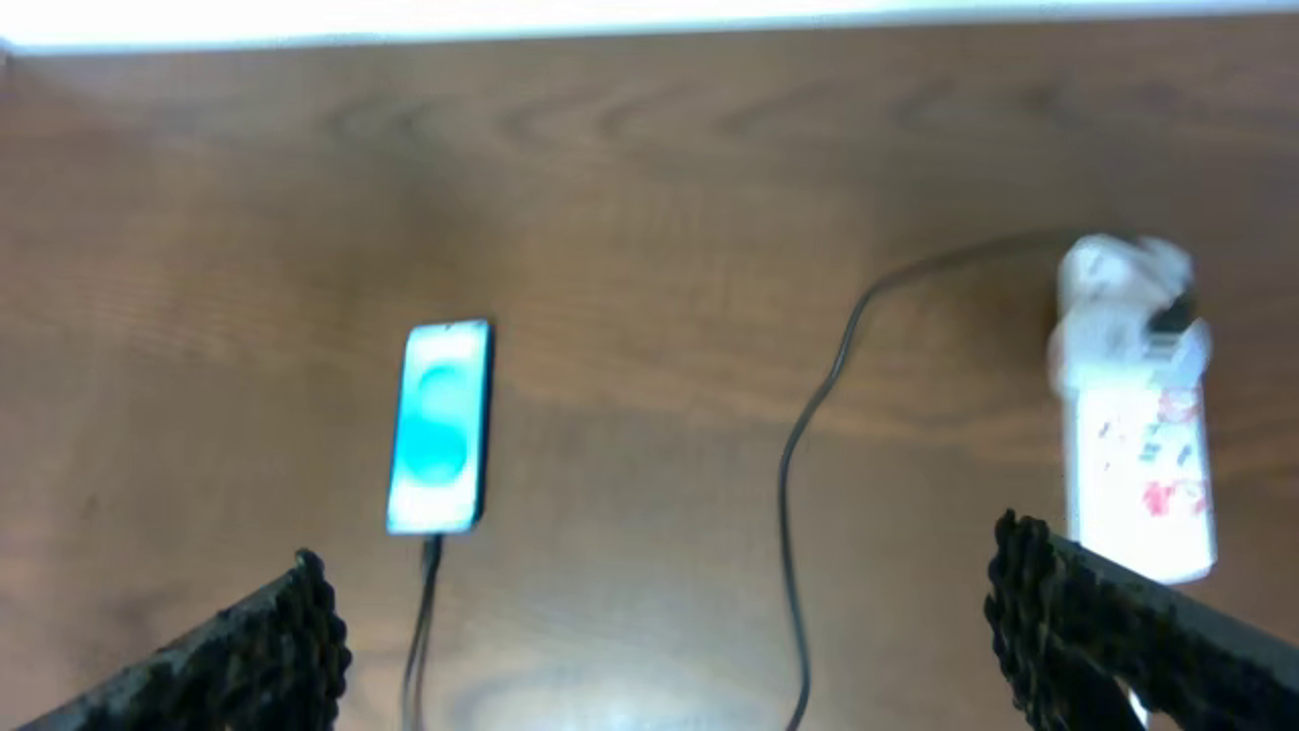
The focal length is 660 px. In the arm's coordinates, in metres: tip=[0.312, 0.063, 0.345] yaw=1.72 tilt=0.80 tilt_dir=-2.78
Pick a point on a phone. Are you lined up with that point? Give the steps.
Phone: at (439, 445)
Going straight down, the gripper lands at: (768, 604)
Gap right in the image ≈ -0.237 m
Gap up in the image ≈ 0.111 m
Image right, in the arm's axes = (cos(yaw), sin(yaw)) = (cos(1.72), sin(1.72)) = (-0.149, 0.989)
Image up, in the arm's axes = (-sin(yaw), cos(yaw)) = (-0.989, -0.149)
Move = gap right * image right + gap up * image up = -0.237 * (-0.149, 0.989) + 0.111 * (-0.989, -0.149) = (-0.074, -0.251) m
Goal = tip + move = (0.312, 0.063) + (-0.074, -0.251) = (0.238, -0.188) m
Length of the move = sqrt((-0.074)^2 + (-0.251)^2) = 0.262 m
Lined up (within 0.02 m)? 0.262 >= 0.02, so no
